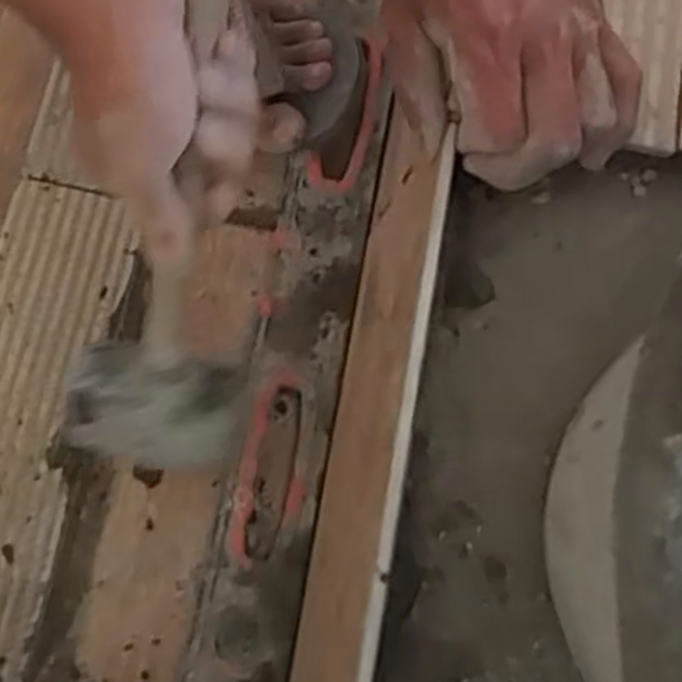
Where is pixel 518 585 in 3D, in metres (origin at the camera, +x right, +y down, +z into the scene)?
(0.071, 0.099, 0.378)

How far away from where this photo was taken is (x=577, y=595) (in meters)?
0.318

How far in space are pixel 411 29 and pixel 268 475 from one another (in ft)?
0.988

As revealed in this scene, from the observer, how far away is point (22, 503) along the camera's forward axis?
1.759ft

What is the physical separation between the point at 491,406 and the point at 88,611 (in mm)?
293

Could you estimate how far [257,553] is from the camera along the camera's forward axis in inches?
21.26

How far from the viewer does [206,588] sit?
1.707ft

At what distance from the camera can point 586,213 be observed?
413 millimetres

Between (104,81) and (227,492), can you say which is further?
(227,492)

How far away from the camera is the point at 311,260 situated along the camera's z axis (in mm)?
560

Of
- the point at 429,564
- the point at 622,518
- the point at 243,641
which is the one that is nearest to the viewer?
the point at 622,518

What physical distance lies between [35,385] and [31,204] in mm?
126

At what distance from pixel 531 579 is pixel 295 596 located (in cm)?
18.7

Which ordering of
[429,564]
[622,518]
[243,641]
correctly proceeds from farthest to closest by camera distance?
1. [243,641]
2. [429,564]
3. [622,518]

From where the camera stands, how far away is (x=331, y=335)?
0.552m

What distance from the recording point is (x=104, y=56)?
321mm

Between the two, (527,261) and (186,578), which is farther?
(186,578)

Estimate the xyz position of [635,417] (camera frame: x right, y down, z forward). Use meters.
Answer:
(0.062, 0.015, 0.195)

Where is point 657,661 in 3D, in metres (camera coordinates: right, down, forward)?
(0.061, 0.062, 0.184)

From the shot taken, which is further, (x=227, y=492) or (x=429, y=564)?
(x=227, y=492)

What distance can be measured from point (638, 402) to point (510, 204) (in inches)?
9.33

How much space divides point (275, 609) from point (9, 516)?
6.95 inches

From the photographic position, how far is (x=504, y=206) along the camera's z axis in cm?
41.9
